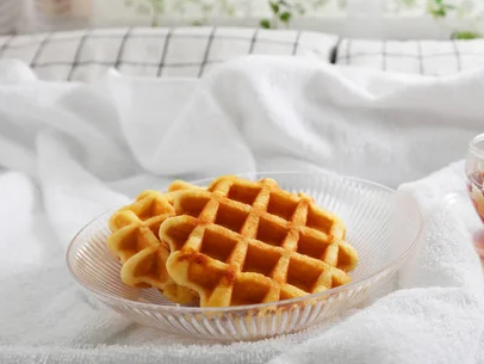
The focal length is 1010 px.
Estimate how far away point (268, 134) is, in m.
0.792
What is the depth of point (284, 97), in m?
0.818
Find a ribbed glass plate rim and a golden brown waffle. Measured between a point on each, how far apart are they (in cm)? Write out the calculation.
Ribbed glass plate rim: pixel (252, 307), depth: about 48.2 cm
Golden brown waffle: pixel (253, 244), depth: about 54.7 cm
Offset across the image: about 2.3 cm
Depth offset = 54.7 - 48.2 = 6.5 cm
Straight-line distance = sqrt(offset across the image^2 + depth offset^2) = sqrt(2.3^2 + 6.5^2) = 6.9 cm
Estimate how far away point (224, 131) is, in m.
0.787
